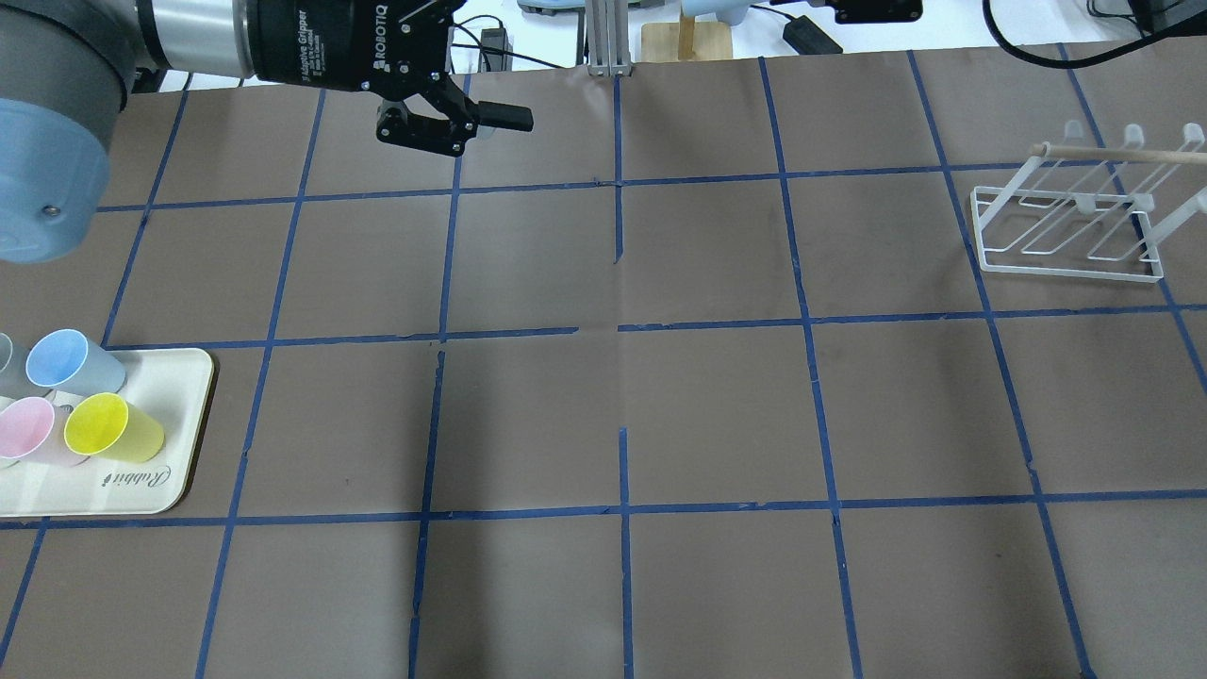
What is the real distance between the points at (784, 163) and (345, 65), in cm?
73.9
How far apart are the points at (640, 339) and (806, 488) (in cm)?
27.6
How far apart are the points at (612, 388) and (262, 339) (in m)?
0.487
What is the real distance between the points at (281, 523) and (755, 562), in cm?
56.9
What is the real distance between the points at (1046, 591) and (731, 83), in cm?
80.8
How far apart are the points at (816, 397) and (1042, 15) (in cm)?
89.9
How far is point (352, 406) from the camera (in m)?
0.859
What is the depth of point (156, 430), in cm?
83.1
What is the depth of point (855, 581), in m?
0.741
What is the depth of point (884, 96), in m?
1.025
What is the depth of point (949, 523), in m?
0.759
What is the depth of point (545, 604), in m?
0.746
